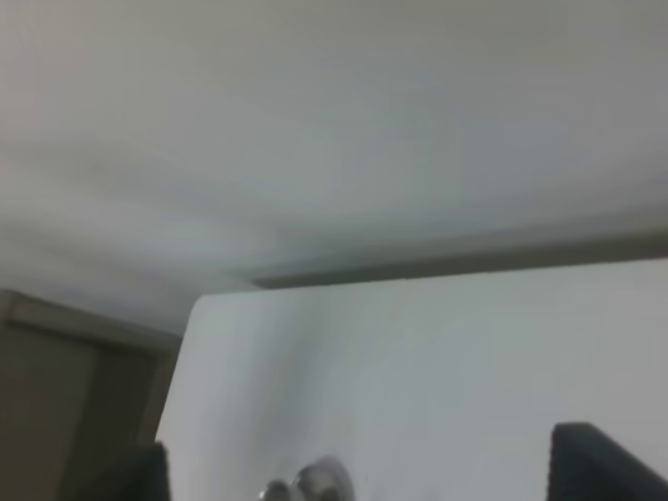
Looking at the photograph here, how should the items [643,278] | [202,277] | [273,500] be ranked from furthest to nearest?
1. [202,277]
2. [273,500]
3. [643,278]

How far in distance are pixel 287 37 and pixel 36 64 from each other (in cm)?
18.2

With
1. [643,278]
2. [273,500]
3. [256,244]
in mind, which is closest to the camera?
[643,278]

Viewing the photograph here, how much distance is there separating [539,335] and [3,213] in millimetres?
650

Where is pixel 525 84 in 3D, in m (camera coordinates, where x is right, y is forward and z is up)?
(0.096, 0.391, 0.083)

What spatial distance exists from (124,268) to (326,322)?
43.0cm

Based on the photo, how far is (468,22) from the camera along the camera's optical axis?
1.148 feet

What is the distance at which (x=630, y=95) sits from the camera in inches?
15.14

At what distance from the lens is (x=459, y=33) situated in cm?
35.9

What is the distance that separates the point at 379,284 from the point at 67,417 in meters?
1.637

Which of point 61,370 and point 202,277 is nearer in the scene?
point 202,277

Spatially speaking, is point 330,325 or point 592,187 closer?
point 592,187

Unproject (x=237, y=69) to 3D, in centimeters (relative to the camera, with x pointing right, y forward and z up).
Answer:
(-5.4, 43.1, 10.1)

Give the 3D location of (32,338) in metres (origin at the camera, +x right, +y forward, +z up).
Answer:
(-0.762, 1.926, -0.221)

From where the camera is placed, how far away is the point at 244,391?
2.590 feet

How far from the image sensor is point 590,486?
0.332ft

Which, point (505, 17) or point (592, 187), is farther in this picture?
point (592, 187)

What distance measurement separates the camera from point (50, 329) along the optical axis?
1.968 metres

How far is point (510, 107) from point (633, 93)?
0.062m

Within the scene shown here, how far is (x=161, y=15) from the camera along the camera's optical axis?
15.37 inches

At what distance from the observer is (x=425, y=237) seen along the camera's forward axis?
65.4cm

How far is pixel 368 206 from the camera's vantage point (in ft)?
1.988

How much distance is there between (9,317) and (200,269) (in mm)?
1126
